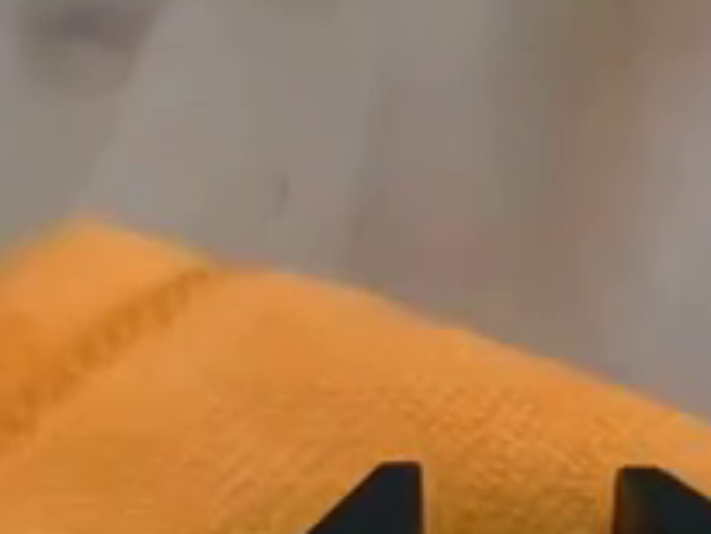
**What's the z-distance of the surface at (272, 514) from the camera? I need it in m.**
The camera is 0.122 m from the surface at (272, 514).

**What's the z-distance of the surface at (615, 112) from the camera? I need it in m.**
The camera is 0.203 m from the surface at (615, 112).

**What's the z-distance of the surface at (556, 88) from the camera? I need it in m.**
The camera is 0.210 m from the surface at (556, 88).

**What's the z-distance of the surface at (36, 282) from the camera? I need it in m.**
The camera is 0.155 m from the surface at (36, 282).

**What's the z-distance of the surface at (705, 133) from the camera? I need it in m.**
The camera is 0.197 m from the surface at (705, 133).

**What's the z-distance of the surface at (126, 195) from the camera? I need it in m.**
The camera is 0.193 m from the surface at (126, 195).

